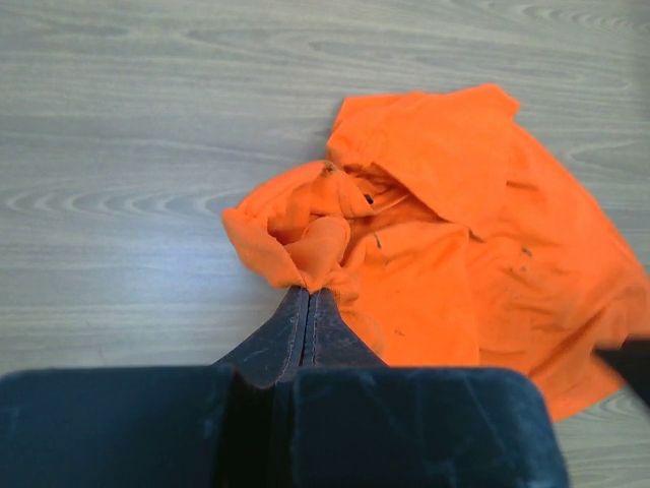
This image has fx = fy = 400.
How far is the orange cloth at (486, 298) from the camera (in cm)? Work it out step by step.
True size ≈ 38.6 cm
Edges: (333, 131), (585, 406)
Apparent size = √((585 - 333)² + (406 - 131)²) = 373 px
Distance from the camera = focal length × true size / apparent size = 400 × 38.6 / 373 = 41.4 cm
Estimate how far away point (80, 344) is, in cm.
33.6
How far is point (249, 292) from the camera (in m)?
0.367
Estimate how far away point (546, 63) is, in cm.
45.6
